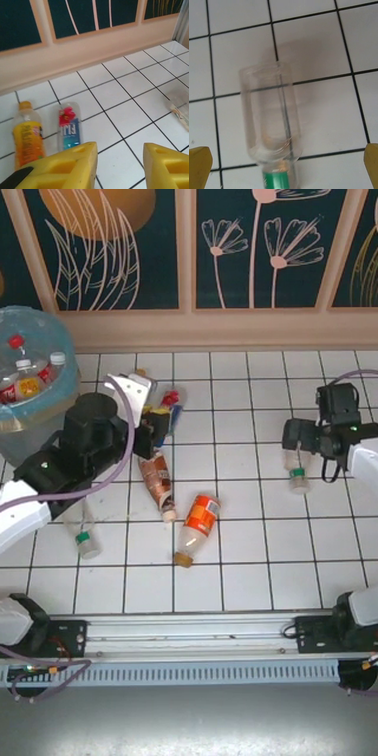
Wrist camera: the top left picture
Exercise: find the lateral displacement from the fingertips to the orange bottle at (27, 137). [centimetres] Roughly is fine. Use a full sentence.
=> To line the gripper up with the orange bottle at (27, 137), it needs to move 19 centimetres left.
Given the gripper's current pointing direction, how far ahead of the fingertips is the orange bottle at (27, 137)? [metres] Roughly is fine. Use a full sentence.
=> Depth-wise, along the approach, the orange bottle at (27, 137) lies in front of the fingers by 0.19 metres.
